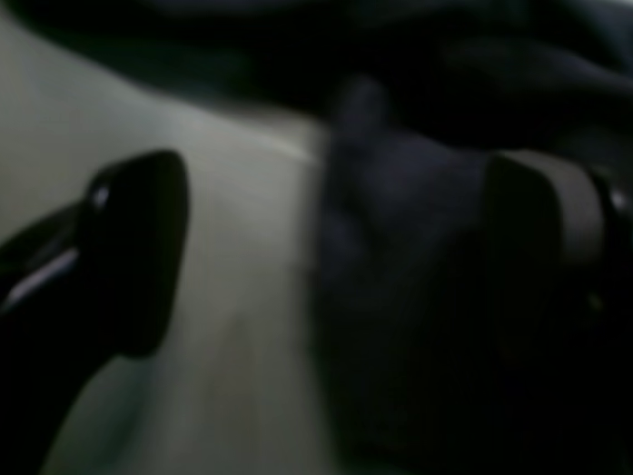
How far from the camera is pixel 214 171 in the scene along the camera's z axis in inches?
6.59

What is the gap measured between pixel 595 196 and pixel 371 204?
3.28 inches

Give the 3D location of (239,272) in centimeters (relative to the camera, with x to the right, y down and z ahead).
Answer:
(-2.4, 1.1, 15.9)

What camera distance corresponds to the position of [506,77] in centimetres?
17.3

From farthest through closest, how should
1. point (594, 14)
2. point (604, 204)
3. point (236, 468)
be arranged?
point (594, 14) > point (236, 468) > point (604, 204)

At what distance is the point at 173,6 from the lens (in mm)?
165

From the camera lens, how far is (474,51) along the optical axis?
17.2 centimetres

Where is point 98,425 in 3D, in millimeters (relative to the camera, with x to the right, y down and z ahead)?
(-58, 50, 138)

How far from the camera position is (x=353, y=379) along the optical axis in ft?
0.462

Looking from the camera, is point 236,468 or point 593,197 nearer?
point 593,197

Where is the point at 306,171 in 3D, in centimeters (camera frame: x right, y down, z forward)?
(-0.3, -2.2, 16.3)

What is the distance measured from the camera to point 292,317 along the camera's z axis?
0.156 m

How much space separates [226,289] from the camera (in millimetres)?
157

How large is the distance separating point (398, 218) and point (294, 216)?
0.112ft

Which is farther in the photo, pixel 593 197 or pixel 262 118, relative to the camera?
pixel 262 118

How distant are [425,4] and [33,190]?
0.140 m

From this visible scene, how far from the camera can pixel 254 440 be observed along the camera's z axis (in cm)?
14.7

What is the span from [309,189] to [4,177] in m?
0.090

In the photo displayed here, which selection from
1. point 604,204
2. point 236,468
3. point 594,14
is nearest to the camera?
point 604,204

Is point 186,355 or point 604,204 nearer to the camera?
point 604,204

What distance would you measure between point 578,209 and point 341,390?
0.089 metres

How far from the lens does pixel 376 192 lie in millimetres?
154

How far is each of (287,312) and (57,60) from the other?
4.37 inches
